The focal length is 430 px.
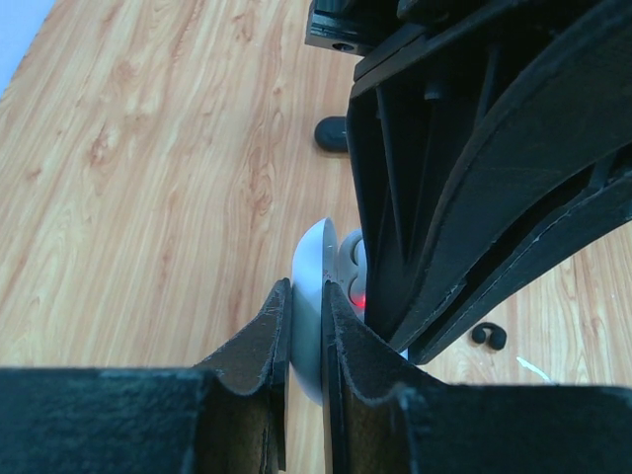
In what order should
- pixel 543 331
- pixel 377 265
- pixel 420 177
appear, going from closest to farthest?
pixel 420 177 → pixel 377 265 → pixel 543 331

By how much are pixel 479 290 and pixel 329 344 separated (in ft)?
0.127

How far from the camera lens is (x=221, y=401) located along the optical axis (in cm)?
4.1

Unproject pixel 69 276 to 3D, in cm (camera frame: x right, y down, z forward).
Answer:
(-23.4, 3.7, 40.1)

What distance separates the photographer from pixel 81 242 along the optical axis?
1.365 ft

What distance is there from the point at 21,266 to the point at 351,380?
1.459 ft

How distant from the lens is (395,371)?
76 mm

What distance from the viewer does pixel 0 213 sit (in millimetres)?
434

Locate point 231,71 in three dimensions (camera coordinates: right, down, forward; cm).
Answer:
(-10.1, -19.7, 50.8)

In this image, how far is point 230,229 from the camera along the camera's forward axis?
41.5 centimetres

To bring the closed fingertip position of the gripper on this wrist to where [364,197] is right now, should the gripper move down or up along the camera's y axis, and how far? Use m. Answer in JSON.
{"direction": "up", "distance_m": 0.031}

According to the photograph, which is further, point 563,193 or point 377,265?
point 377,265

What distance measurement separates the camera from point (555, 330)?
35.9cm

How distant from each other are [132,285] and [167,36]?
336 millimetres

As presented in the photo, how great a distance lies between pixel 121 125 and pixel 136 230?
140 mm

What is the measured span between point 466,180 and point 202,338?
0.337m

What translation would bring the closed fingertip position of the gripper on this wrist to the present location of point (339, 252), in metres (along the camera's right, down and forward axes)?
(0.011, -0.013, 0.008)

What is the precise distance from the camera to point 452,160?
0.093m

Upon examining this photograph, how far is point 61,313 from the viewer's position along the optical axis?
385mm

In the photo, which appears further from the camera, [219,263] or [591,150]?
[219,263]

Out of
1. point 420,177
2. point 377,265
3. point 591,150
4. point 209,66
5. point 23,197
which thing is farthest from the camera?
point 209,66

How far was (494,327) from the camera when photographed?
0.355 metres

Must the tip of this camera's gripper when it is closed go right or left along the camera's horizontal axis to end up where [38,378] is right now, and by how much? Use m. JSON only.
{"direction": "left", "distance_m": 0.021}

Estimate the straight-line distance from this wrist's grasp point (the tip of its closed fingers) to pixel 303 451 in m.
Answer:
0.231

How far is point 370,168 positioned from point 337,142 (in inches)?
12.40

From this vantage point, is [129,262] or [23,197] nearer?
[129,262]

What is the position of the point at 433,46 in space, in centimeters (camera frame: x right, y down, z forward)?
(2.1, -3.4, 7.7)
